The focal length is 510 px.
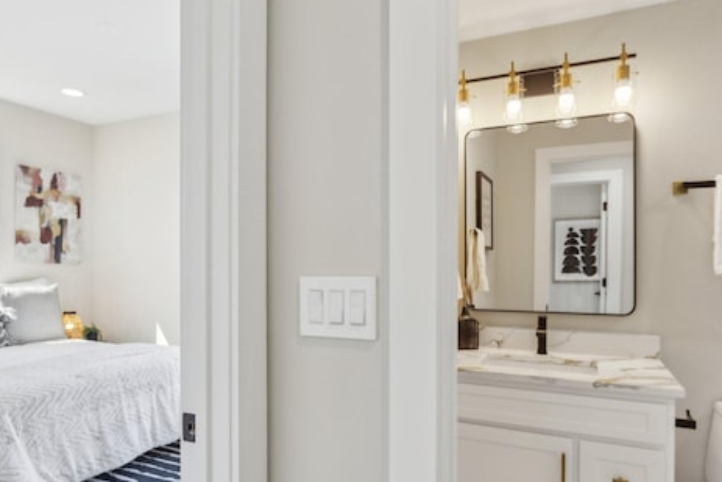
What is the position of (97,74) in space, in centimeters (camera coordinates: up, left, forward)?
(122, 193, 379)

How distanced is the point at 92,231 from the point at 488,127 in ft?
13.6

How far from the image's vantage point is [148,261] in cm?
480

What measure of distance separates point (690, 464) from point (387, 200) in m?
2.09

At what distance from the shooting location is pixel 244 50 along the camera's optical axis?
92cm

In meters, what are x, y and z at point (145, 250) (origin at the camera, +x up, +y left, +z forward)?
(-0.10, 2.05, 4.83)

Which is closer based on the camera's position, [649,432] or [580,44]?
[649,432]

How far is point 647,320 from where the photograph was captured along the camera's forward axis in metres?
2.22

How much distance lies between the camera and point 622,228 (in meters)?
2.28

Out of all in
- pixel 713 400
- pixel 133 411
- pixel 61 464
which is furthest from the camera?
pixel 133 411

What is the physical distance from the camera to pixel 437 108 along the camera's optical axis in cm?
86

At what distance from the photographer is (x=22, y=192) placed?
4.41 metres

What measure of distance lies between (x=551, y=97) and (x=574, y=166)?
1.18 ft

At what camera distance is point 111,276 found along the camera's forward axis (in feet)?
16.3

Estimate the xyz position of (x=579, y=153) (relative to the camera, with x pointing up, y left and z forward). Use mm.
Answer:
(407, -1026, 2395)

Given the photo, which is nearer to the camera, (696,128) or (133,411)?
(696,128)

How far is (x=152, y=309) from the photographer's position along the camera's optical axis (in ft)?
15.6

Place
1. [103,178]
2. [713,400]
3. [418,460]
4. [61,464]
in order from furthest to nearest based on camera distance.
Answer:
[103,178] > [61,464] > [713,400] > [418,460]

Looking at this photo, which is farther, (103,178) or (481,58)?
(103,178)

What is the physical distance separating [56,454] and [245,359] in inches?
87.2

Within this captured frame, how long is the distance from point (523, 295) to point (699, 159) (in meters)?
0.94

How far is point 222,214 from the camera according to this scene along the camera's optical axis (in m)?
0.90

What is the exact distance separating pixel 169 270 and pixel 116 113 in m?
1.52
